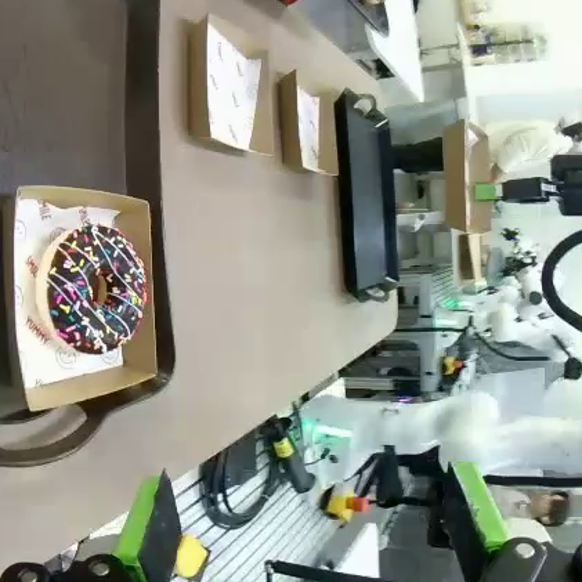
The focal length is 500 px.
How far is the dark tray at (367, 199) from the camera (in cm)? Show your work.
Actual size ~ 40.4 cm
Opposite edges: (361, 96), (372, 299)
Apparent size = sqrt((372 - 361)**2 + (299 - 96)**2) = 203 px
Distance = focal length * actual size / apparent size = 500 * 40.4 / 203 = 99.5 cm
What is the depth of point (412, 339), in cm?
254.2
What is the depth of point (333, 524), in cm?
120.4
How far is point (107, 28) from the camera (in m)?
0.37
